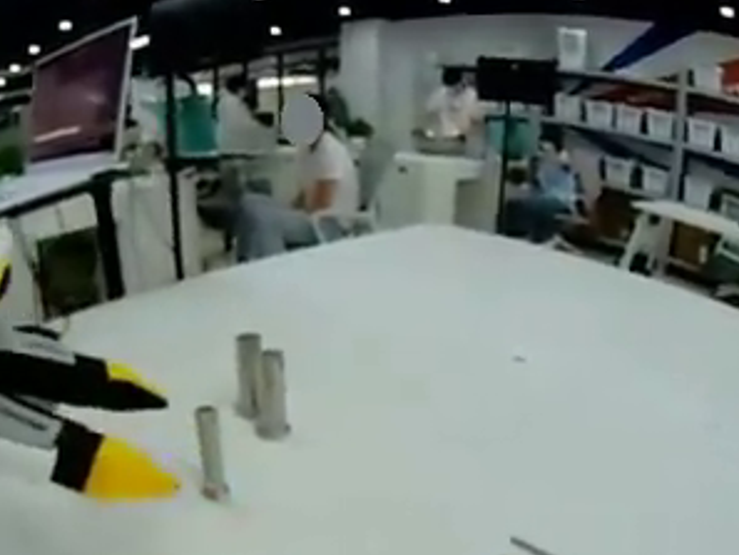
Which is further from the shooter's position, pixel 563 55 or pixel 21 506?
pixel 563 55

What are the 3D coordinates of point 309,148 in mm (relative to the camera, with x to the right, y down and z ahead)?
(-271, -636, 2511)

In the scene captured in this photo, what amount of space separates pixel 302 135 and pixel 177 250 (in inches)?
32.99

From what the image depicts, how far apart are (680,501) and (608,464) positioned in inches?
2.65

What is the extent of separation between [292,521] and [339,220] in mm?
2286

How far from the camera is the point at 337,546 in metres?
0.27

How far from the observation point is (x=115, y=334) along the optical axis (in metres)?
0.56

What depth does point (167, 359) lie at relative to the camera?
0.50 meters

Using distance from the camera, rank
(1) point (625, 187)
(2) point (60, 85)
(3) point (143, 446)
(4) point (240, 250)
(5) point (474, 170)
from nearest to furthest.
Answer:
(3) point (143, 446) → (2) point (60, 85) → (4) point (240, 250) → (5) point (474, 170) → (1) point (625, 187)

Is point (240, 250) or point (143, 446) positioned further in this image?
point (240, 250)

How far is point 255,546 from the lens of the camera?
0.27 meters

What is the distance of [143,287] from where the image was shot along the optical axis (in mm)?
2207

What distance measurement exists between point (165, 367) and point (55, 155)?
57.8 centimetres

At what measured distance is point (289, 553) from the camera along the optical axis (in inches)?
10.38

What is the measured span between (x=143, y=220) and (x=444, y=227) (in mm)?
1469

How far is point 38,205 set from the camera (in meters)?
0.61

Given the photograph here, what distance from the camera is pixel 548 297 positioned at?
0.76 metres

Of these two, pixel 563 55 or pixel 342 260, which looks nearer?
pixel 342 260

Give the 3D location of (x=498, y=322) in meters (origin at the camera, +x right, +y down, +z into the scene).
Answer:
(0.161, 0.051, 0.645)

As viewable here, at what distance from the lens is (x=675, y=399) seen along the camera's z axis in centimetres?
47.5

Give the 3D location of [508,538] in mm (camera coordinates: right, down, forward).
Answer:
(89, 153, 285)

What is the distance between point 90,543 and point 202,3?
2087 mm

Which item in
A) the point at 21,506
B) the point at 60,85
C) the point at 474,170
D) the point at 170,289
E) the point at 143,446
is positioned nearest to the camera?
the point at 21,506
